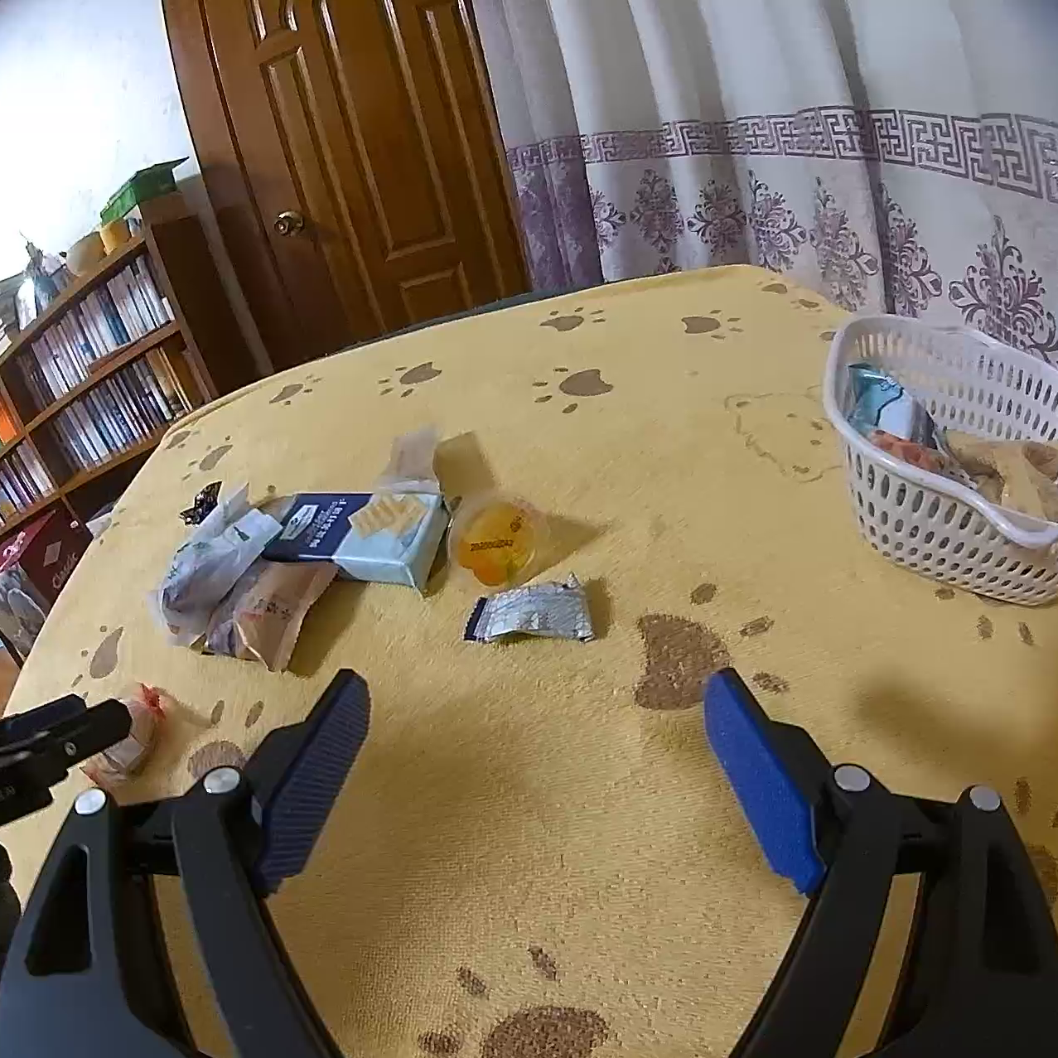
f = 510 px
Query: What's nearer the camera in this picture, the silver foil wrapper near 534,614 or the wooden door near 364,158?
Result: The silver foil wrapper.
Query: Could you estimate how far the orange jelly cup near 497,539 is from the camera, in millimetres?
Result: Approximately 223 millimetres.
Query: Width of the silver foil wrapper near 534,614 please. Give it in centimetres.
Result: Approximately 2.1 centimetres.
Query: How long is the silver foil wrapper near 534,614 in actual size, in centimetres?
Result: Approximately 5.0 centimetres.
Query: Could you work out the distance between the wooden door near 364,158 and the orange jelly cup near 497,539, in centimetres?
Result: Approximately 125.4 centimetres.
